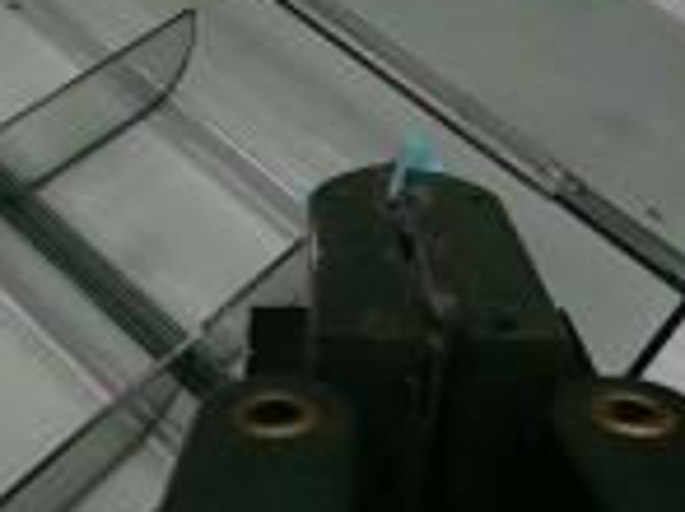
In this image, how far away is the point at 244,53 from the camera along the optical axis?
24.0cm

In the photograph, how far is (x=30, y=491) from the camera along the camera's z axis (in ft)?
0.53

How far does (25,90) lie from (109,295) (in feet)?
0.21

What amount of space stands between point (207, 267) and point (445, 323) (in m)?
0.14

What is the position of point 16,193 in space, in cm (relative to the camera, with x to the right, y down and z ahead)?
(-6.3, -1.2, 19.4)

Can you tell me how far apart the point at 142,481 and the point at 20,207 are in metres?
0.06

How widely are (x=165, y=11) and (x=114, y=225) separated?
0.06 metres

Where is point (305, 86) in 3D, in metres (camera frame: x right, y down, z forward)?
(-0.009, -0.042, 0.247)

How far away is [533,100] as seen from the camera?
25.9cm

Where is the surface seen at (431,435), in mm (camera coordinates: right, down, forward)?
(7, 14, 82)

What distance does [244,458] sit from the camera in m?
0.07

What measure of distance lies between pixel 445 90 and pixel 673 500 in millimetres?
138

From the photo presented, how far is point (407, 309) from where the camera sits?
0.08 m

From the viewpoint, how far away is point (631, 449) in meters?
0.07

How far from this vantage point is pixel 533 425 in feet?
0.26

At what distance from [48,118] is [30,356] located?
49 mm

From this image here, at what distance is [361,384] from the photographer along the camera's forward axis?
0.08 m

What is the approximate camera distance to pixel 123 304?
0.637ft
